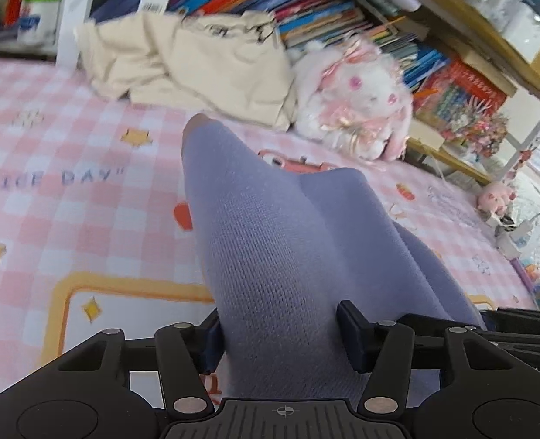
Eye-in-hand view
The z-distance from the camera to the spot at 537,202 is 88.7cm.
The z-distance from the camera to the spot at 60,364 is 6.9cm.
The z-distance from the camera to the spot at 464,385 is 5.8cm.
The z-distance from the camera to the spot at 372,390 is 6.3cm.
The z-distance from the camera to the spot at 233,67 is 42.5cm.
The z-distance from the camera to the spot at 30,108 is 29.4cm.
